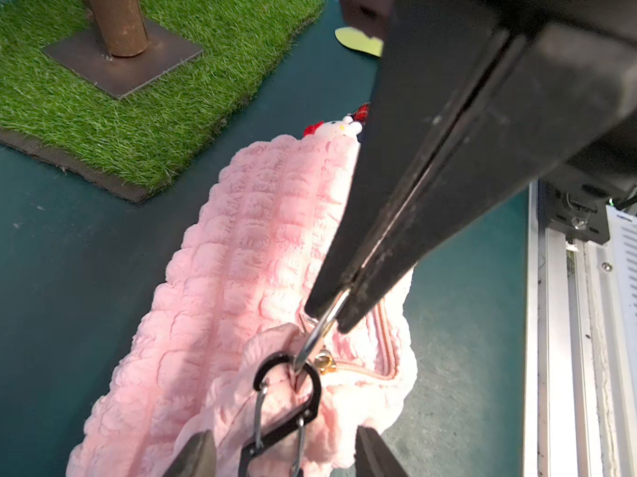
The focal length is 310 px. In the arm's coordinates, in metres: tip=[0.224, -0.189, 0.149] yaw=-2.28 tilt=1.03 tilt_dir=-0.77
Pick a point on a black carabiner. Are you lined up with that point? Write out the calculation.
Black carabiner: pixel (293, 422)
Spot straight below the gripper: (285, 428)
Offset right in the image: about 0.003 m
Offset up in the image: about 0.001 m
Image right, in the arm's axes = (cos(yaw), sin(yaw)) = (cos(-2.28), sin(-2.28)) = (-0.651, -0.759)
Image up, in the arm's axes = (-sin(yaw), cos(yaw)) = (0.759, -0.651)
Move = offset right * image right + offset up * image up = 0.003 * (-0.651, -0.759) + 0.001 * (0.759, -0.651) = (-0.001, -0.003) m
Goal = tip + move = (0.224, -0.189) + (-0.001, -0.003) = (0.223, -0.192) m
Distance to move = sqrt((-0.001)^2 + (-0.003)^2) = 0.003 m
Lined up (within 0.02 m)? 0.003 < 0.02, so yes
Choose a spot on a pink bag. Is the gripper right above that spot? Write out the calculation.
Pink bag: pixel (224, 315)
Spot straight below the gripper: (285, 428)
Offset right in the image: about -0.027 m
Offset up in the image: about 0.053 m
Image right, in the arm's axes = (cos(yaw), sin(yaw)) = (cos(-2.28), sin(-2.28)) = (-0.651, -0.759)
Image up, in the arm's axes = (-sin(yaw), cos(yaw)) = (0.759, -0.651)
Move = offset right * image right + offset up * image up = -0.027 * (-0.651, -0.759) + 0.053 * (0.759, -0.651) = (0.058, -0.014) m
Goal = tip + move = (0.224, -0.189) + (0.058, -0.014) = (0.282, -0.203) m
Distance to move = sqrt(0.058^2 + (-0.014)^2) = 0.060 m
Lined up (within 0.02 m)? 0.060 >= 0.02, so no
